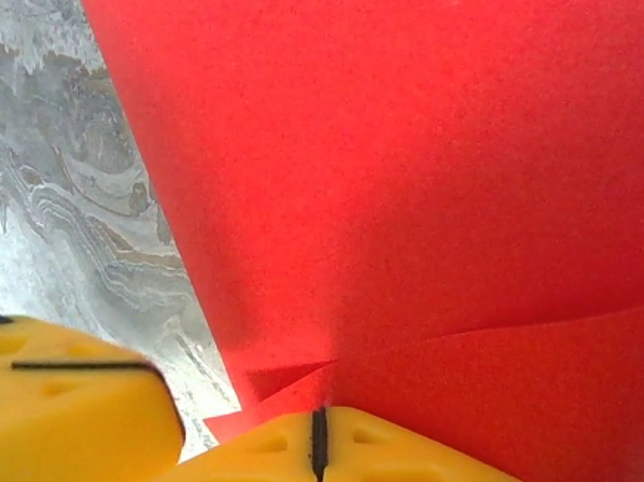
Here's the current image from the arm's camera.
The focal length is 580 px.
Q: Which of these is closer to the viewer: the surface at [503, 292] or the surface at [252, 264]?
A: The nearer one is the surface at [503, 292].
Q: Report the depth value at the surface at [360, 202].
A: Looks like 0.080 metres.
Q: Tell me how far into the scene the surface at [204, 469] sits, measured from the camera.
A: The depth is 0.073 metres.
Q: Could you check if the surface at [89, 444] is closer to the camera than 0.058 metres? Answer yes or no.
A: No
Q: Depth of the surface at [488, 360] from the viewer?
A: 0.070 metres or so.
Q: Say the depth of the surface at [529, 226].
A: It's about 0.064 metres away.
